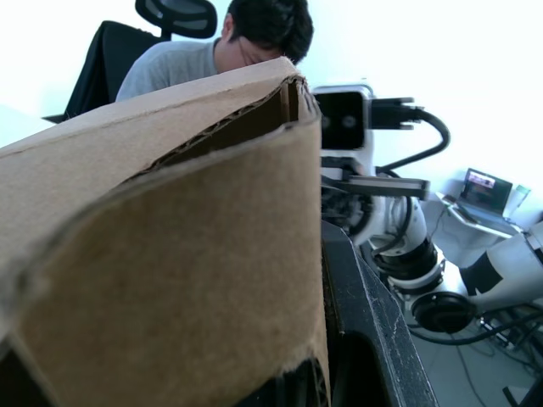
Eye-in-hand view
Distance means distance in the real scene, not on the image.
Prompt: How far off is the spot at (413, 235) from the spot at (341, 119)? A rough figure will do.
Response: 16 cm

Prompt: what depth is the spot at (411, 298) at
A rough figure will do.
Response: 37 cm

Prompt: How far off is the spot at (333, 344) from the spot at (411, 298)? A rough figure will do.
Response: 36 cm

